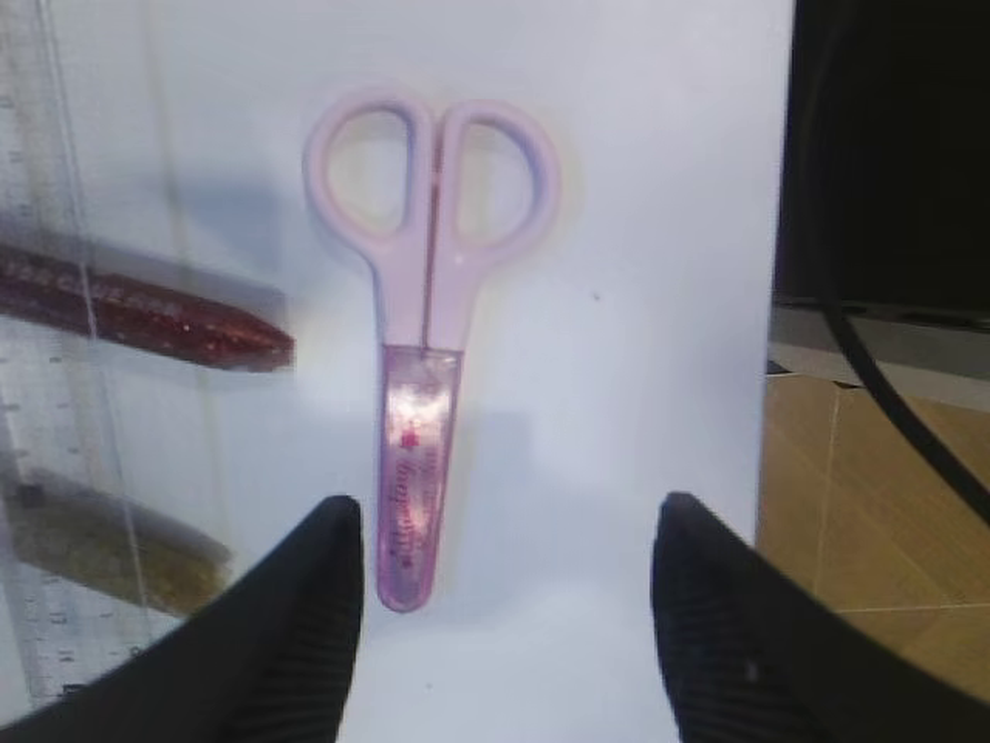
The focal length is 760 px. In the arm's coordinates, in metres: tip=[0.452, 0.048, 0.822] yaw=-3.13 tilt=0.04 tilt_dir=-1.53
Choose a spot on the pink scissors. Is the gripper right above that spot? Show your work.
Pink scissors: pixel (423, 404)
Where the gripper would land: (506, 397)
Error right in the picture ≈ -0.019 m
Error up in the picture ≈ 0.001 m
Picture right, in the arm's axes = (cos(yaw), sin(yaw)) = (cos(-3.13), sin(-3.13)) = (-1.000, -0.012)
Picture up, in the arm's axes = (-sin(yaw), cos(yaw)) = (0.012, -1.000)
Move = error right · picture right + error up · picture up = -0.019 · (-1.000, -0.012) + 0.001 · (0.012, -1.000) = (0.019, -0.001) m
New position = tip + move = (0.452, 0.048) + (0.019, -0.001) = (0.471, 0.047) m
Length of the move = √(0.019² + (-0.001)²) = 0.019 m
Lined up (within 0.02 m)? 0.019 < 0.02, so yes
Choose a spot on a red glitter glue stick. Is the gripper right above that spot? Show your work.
Red glitter glue stick: pixel (149, 304)
Where the gripper would land: (506, 397)
Error right in the picture ≈ -0.074 m
Error up in the picture ≈ 0.026 m
Picture right, in the arm's axes = (cos(yaw), sin(yaw)) = (cos(-3.13), sin(-3.13)) = (-1.000, -0.012)
Picture up, in the arm's axes = (-sin(yaw), cos(yaw)) = (0.012, -1.000)
Move = error right · picture right + error up · picture up = -0.074 · (-1.000, -0.012) + 0.026 · (0.012, -1.000) = (0.074, -0.025) m
New position = tip + move = (0.452, 0.048) + (0.074, -0.025) = (0.526, 0.023) m
Length of the move = √(0.074² + (-0.025)²) = 0.078 m
Lined up (within 0.02 m)? 0.078 ≥ 0.02, so no
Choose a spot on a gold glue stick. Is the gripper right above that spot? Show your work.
Gold glue stick: pixel (109, 542)
Where the gripper would land: (506, 397)
Error right in the picture ≈ -0.089 m
Error up in the picture ≈ -0.030 m
Picture right, in the arm's axes = (cos(yaw), sin(yaw)) = (cos(-3.13), sin(-3.13)) = (-1.000, -0.012)
Picture up, in the arm's axes = (-sin(yaw), cos(yaw)) = (0.012, -1.000)
Move = error right · picture right + error up · picture up = -0.089 · (-1.000, -0.012) + (-0.030) · (0.012, -1.000) = (0.089, 0.031) m
New position = tip + move = (0.452, 0.048) + (0.089, 0.031) = (0.541, 0.079) m
Length of the move = √(0.089² + 0.031²) = 0.094 m
Lined up (within 0.02 m)? 0.094 ≥ 0.02, so no
